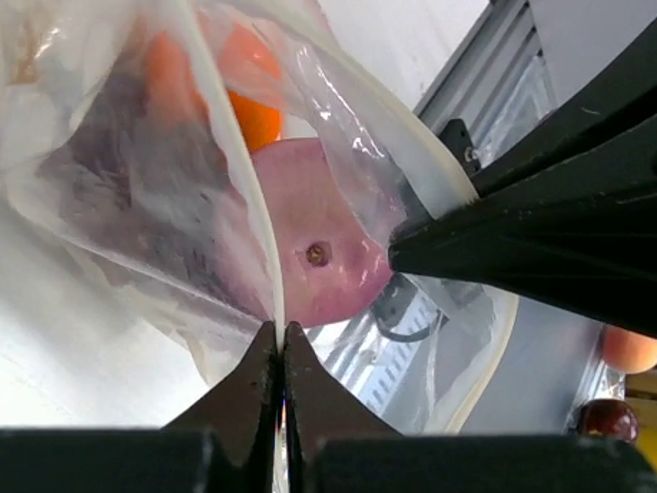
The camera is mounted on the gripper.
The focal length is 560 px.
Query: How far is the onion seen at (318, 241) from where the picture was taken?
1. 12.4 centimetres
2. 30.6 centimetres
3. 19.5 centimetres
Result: 3
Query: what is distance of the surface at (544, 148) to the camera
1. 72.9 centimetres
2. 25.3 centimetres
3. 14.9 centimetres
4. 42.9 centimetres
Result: 3
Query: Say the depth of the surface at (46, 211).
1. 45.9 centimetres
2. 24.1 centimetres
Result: 2
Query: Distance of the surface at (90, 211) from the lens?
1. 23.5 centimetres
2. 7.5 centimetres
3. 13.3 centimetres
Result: 1
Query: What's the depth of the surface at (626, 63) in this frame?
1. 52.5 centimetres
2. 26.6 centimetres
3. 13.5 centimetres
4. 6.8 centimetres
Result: 3
